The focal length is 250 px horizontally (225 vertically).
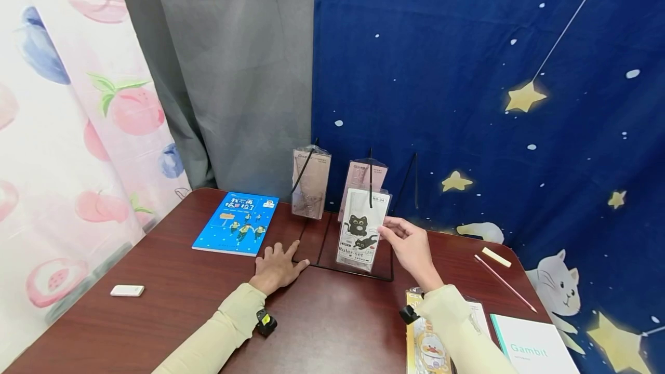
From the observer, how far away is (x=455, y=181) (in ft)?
2.071

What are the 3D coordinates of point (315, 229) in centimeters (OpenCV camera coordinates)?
(-6.5, 13.6, 69.6)

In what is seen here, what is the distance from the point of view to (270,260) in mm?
533

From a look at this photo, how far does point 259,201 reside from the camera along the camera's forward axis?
0.727 metres

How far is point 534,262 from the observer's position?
0.658 metres

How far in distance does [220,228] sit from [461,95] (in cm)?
64.9

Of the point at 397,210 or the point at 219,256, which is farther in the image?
the point at 397,210

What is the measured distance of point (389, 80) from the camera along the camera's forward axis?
481 mm

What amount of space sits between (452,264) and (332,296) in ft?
1.100

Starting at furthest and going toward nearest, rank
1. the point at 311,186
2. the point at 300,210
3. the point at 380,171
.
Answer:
the point at 300,210
the point at 311,186
the point at 380,171

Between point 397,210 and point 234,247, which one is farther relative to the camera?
point 397,210

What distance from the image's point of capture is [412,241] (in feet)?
1.448

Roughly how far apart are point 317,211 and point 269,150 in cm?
21.5

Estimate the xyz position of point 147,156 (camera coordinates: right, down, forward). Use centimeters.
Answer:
(-45.3, -7.8, 58.2)

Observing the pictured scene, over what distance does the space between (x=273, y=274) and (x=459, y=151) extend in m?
0.502

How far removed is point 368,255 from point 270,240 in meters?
0.260

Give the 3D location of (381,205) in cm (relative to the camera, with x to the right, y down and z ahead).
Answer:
(8.1, 4.0, 47.1)

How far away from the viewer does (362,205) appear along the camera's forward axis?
0.484 metres

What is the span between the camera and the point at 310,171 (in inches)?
22.50

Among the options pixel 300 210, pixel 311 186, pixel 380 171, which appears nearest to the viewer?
pixel 380 171

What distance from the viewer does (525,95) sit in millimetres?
478

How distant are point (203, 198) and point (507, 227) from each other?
34.80 inches
